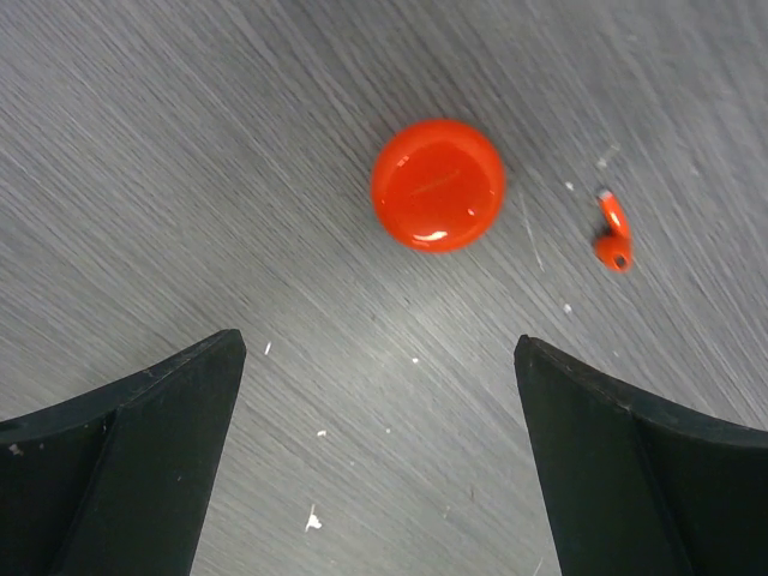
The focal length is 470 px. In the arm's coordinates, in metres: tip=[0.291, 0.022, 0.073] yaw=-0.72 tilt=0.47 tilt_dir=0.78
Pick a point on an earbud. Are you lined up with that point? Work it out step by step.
Earbud: at (615, 245)
Going straight down, the gripper lands at: (373, 274)
Offset right in the image ≈ 0.095 m
Offset up in the image ≈ 0.019 m
Image right, in the arm's axes = (cos(yaw), sin(yaw)) = (cos(-0.72), sin(-0.72)) = (0.752, -0.659)
Image up, in the arm's axes = (-sin(yaw), cos(yaw)) = (0.659, 0.752)
Move = offset right × image right + offset up × image up = 0.095 × (0.752, -0.659) + 0.019 × (0.659, 0.752) = (0.084, -0.048) m
New position = tip + move = (0.291, 0.022) + (0.084, -0.048) = (0.375, -0.026) m
Length of the move = √(0.084² + (-0.048)²) = 0.097 m
Lined up (within 0.02 m)? 0.097 ≥ 0.02, so no
